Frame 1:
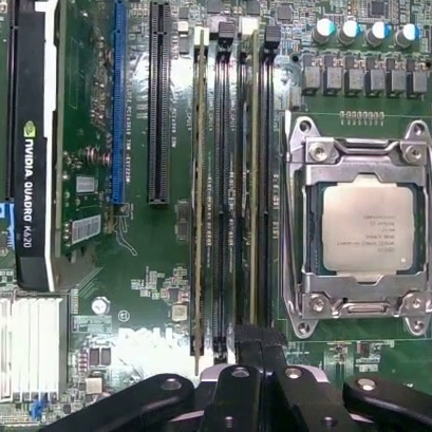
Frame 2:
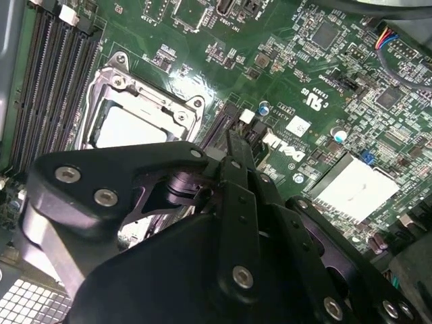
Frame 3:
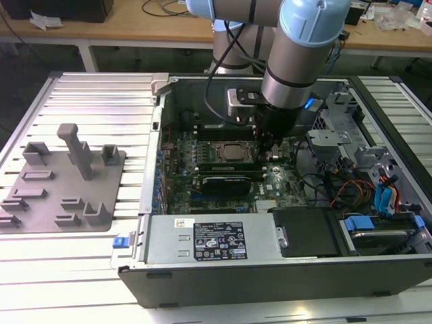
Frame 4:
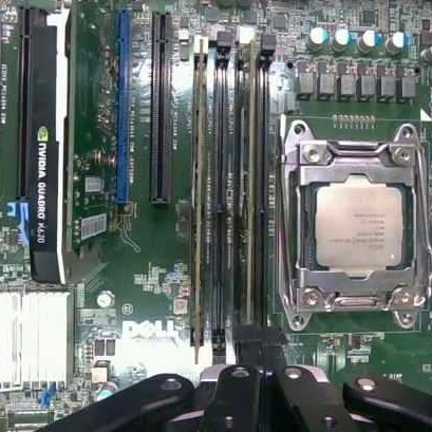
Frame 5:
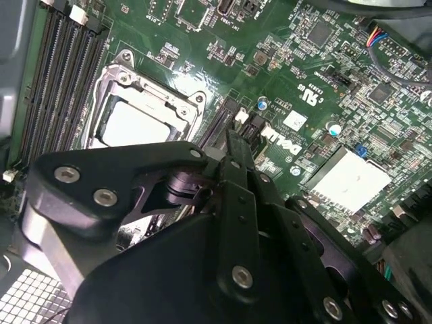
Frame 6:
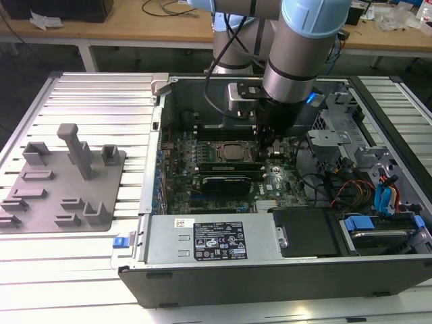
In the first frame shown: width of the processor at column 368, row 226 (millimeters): 44
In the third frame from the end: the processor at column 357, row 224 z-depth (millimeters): 202
